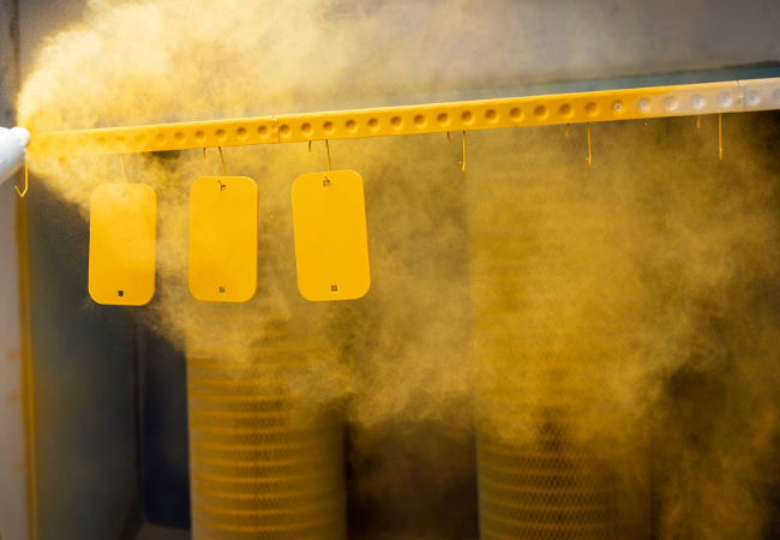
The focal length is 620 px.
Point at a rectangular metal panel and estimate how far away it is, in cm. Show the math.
Position in the image: (331, 235)
Edges: (328, 172), (335, 299)
Size in pixels = sqrt((335 - 328)^2 + (299 - 172)^2) = 127 px
Physical size ≈ 17.5 cm
Distance = focal length * physical size / size in pixels = 620 * 17.5 / 127 = 85.4 cm
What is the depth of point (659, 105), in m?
0.85
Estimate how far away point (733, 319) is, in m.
1.09
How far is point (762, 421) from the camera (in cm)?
107.9
